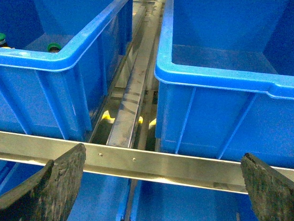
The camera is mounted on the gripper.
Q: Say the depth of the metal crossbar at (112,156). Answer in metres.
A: about 0.284 metres
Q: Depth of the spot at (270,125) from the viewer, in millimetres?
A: about 227 millimetres
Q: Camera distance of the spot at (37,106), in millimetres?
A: about 259 millimetres
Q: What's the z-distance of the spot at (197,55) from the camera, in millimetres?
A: about 575 millimetres
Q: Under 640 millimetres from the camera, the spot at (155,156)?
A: yes
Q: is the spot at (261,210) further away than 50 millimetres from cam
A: yes
